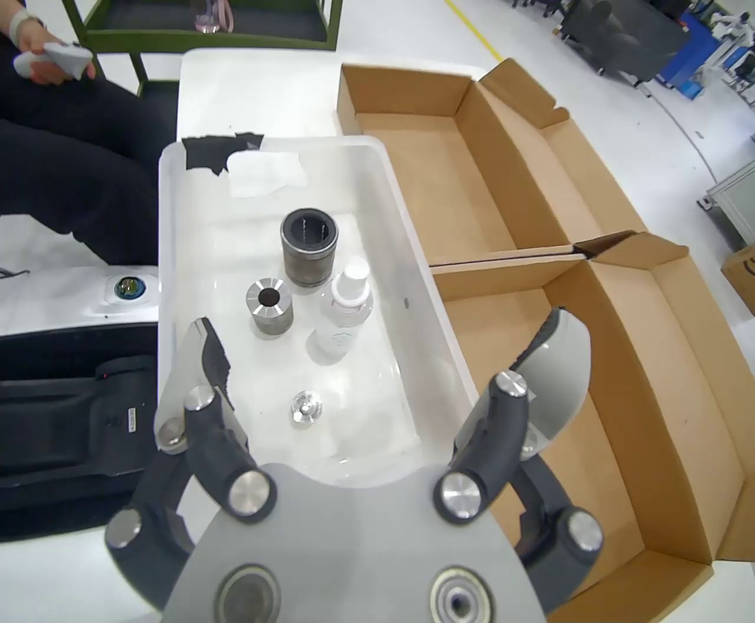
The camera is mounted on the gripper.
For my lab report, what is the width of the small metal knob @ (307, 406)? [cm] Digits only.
3
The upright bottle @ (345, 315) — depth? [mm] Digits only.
196
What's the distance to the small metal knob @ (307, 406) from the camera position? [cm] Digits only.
25
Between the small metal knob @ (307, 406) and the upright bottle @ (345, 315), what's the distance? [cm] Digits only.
10
